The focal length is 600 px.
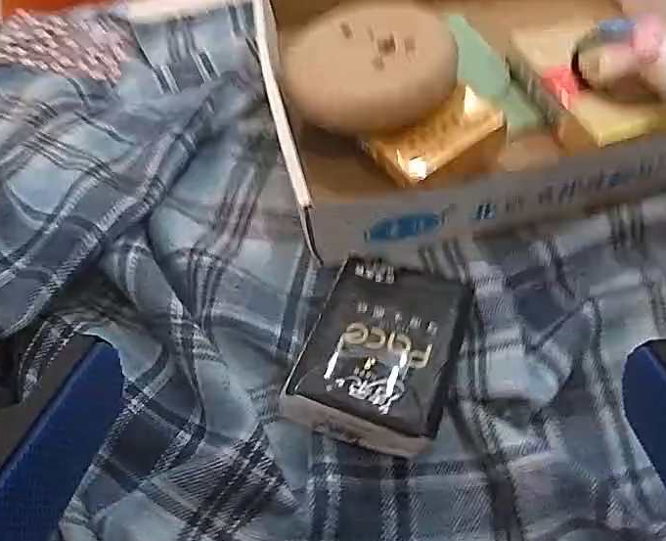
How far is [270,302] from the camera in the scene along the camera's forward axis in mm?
220

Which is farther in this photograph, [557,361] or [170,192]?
[170,192]

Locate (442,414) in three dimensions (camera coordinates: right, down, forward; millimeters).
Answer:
(33, 45, 182)

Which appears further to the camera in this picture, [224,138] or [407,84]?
[224,138]

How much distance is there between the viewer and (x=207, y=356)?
0.201m

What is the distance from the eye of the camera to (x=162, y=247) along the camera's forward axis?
0.789 ft

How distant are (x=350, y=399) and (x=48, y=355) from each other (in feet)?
0.366

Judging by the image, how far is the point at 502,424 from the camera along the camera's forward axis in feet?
0.612

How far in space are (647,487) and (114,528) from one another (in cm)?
17.4

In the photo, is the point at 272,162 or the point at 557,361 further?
the point at 272,162

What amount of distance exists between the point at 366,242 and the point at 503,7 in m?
0.206

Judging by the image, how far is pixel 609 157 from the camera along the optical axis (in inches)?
8.66

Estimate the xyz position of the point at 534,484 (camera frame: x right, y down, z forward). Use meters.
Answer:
(0.059, 0.067, 0.168)

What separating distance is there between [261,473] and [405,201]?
0.353ft

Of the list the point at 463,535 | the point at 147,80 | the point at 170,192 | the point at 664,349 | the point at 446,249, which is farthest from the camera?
the point at 147,80

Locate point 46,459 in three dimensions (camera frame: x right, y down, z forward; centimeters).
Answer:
(-4.4, 3.1, 8.3)

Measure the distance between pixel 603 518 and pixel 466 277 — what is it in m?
0.105

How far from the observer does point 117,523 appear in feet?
0.571

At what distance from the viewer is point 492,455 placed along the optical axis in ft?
0.594

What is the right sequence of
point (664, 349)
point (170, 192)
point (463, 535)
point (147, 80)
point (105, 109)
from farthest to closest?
1. point (147, 80)
2. point (105, 109)
3. point (170, 192)
4. point (463, 535)
5. point (664, 349)

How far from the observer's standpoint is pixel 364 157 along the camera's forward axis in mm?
272

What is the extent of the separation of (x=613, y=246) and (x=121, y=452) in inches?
8.11

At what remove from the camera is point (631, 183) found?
0.236 metres
